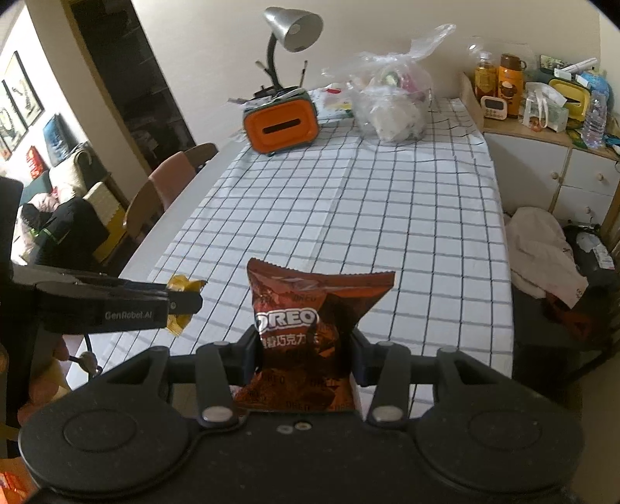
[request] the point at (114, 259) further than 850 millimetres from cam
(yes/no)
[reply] Yes.
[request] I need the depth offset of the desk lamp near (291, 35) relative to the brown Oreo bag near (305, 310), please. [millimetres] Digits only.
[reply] 473
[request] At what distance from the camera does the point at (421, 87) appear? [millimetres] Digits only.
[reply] 544
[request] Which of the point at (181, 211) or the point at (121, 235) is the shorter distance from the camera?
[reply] point at (181, 211)
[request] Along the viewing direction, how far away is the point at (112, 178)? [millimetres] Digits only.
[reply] 1776
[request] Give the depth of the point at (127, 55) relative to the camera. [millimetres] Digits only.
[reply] 2088
